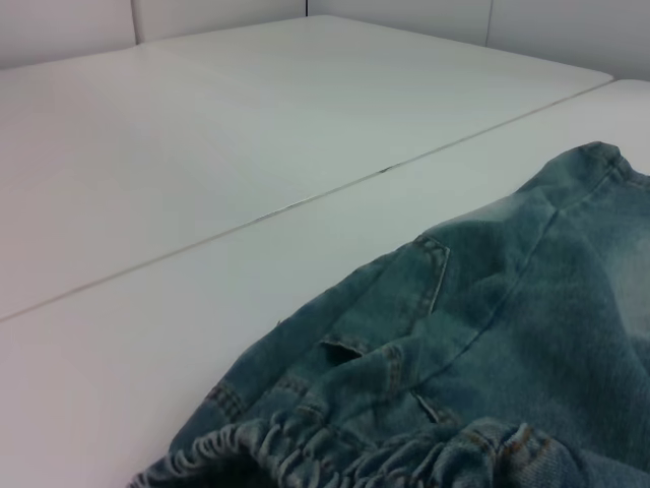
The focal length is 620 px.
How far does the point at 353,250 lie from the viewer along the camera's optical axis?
1.472 ft

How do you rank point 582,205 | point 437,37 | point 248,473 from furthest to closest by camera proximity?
point 437,37
point 582,205
point 248,473

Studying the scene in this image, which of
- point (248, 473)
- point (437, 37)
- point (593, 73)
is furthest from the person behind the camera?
point (437, 37)

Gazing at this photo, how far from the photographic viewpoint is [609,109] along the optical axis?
2.395 ft

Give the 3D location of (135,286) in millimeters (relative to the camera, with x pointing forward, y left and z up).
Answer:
(408, 120, -26)

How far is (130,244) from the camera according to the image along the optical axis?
0.46 metres

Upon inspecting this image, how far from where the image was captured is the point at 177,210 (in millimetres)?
501

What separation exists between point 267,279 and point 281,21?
0.88m

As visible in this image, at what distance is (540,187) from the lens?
496mm

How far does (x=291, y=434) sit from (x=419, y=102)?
0.56m

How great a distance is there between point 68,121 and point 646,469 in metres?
0.64

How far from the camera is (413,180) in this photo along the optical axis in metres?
0.56

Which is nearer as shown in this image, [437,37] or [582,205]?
[582,205]

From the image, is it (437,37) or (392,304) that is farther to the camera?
(437,37)

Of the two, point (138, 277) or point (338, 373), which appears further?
point (138, 277)

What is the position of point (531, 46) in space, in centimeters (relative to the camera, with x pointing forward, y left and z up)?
(97.7, -33.4, 31.4)

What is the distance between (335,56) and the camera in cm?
95.1

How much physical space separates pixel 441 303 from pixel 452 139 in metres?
0.32

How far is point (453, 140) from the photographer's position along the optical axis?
64.1 centimetres

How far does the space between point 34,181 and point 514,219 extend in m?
0.41

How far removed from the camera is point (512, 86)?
807mm

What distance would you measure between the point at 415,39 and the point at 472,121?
1.374 feet

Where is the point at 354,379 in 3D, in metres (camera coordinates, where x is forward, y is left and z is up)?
(0.303, -0.018, -0.065)
